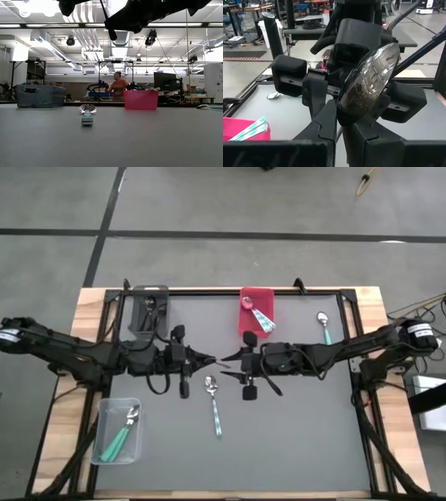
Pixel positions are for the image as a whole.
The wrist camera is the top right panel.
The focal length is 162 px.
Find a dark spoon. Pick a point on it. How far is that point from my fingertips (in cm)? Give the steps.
Where the fingertips would meet: at (339, 107), depth ~ 11.0 cm
Dark spoon: at (370, 82), depth ~ 7.6 cm
Ahead = object depth - fingertip depth = 7.6 - 11.0 = -3.4 cm
Right of the fingertips ~ 1.2 cm
Down from the fingertips ~ -1.7 cm
Distance = sqrt(ahead**2 + right**2 + down**2) = sqrt((-3.4)**2 + 1.2**2 + (-1.7)**2) = 4.0 cm
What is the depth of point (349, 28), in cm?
18.0
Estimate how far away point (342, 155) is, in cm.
39.2
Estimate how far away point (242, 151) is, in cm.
3.5
